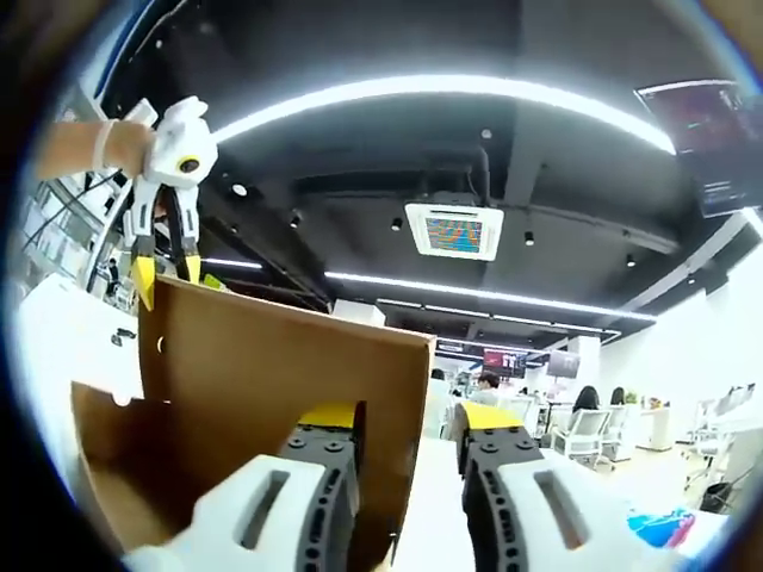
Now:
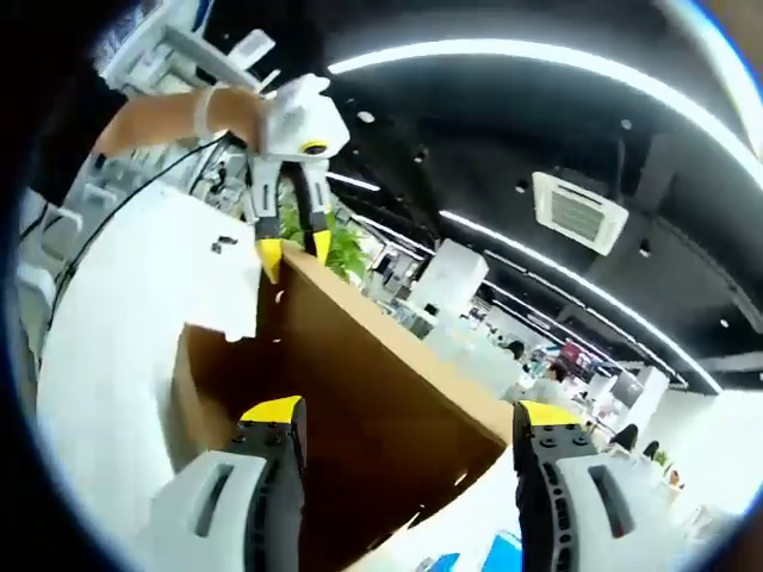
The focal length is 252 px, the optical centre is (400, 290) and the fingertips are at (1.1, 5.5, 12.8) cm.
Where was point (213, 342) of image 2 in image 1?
[103, 405]
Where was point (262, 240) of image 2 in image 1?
[138, 258]
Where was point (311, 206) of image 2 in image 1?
[183, 231]
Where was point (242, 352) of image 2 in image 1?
[135, 421]
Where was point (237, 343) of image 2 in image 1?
[128, 407]
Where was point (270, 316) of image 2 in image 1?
[153, 369]
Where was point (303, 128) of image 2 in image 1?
[180, 144]
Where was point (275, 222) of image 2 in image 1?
[153, 246]
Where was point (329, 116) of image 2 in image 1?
[203, 135]
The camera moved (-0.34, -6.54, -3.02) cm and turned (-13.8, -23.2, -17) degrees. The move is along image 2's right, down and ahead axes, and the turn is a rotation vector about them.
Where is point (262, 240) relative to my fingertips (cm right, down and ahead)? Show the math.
Match in image 1: (138, 258)
Lens distortion: too large to triangulate
Estimated depth ≈ 21.0 cm
Right of the camera ≈ -13.0 cm
Down from the camera ≈ -4.8 cm
Offset = (right, down, depth) − fingertips = (-13.0, -4.8, 21.0) − (1.1, 5.5, 12.8) = (-14.1, -10.3, 8.2) cm
Is that point where the fingertips would close? no
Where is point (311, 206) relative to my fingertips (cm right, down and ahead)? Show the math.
Match in image 1: (183, 231)
Lens distortion: too large to triangulate
Estimated depth ≈ 25.0 cm
Right of the camera ≈ -9.6 cm
Down from the camera ≈ -9.1 cm
Offset = (right, down, depth) − fingertips = (-9.6, -9.1, 25.0) − (1.1, 5.5, 12.8) = (-10.7, -14.6, 12.2) cm
Is that point where the fingertips would close? no
